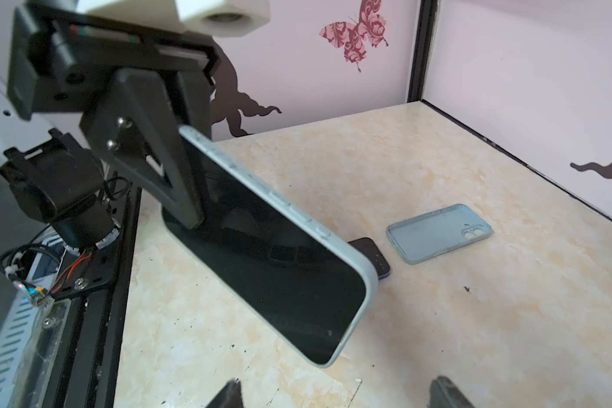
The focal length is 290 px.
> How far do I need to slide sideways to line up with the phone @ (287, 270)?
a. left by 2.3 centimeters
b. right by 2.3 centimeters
a
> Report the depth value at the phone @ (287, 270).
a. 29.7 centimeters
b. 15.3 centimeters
b
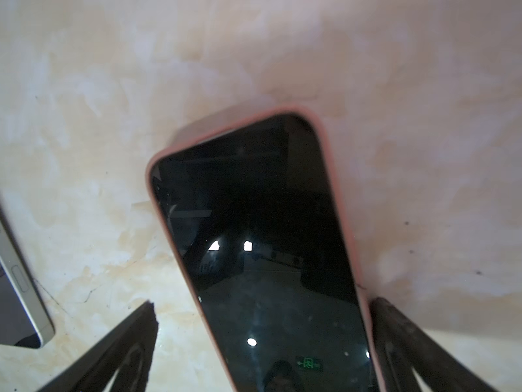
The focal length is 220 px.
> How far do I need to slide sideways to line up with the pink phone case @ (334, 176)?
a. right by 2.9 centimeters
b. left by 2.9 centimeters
a
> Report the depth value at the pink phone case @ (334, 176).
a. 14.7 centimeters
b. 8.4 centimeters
b
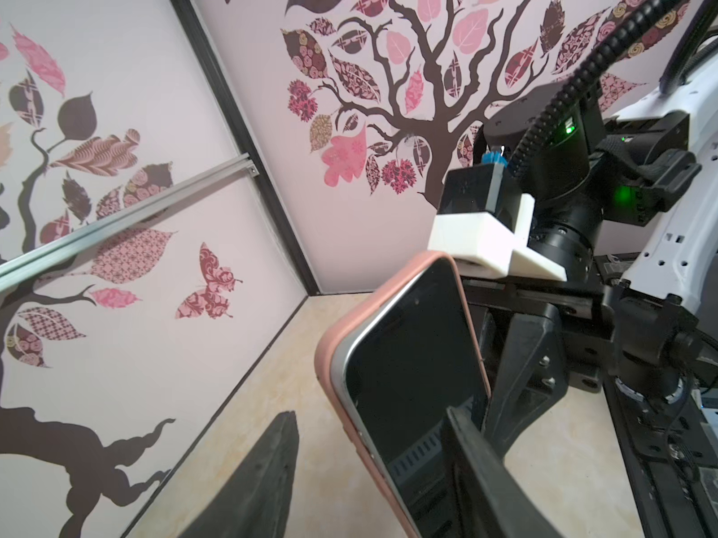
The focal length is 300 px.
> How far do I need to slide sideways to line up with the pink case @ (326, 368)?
Left by 1.2 centimeters
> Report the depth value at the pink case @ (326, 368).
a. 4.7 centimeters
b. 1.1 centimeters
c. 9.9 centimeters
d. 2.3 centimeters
c
